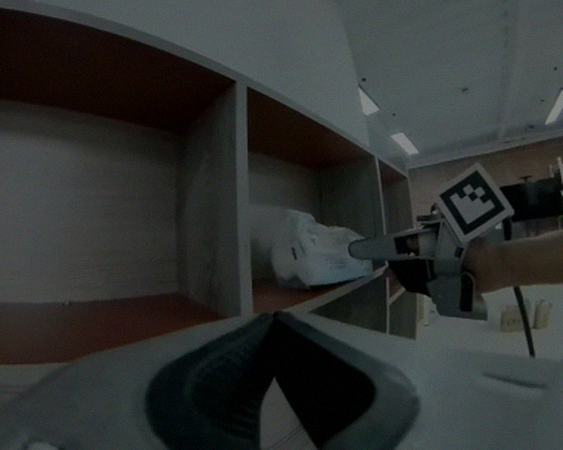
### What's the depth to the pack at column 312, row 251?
25.7 cm.

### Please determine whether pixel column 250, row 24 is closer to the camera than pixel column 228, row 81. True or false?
False.

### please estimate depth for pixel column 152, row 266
22.8 cm.

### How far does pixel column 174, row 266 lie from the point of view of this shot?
24.7 cm.

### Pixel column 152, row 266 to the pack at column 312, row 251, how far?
18.4 cm.

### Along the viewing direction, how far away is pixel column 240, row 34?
34.4 cm.

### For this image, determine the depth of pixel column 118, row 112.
18.8 cm.

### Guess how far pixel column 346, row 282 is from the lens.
28.3 cm.

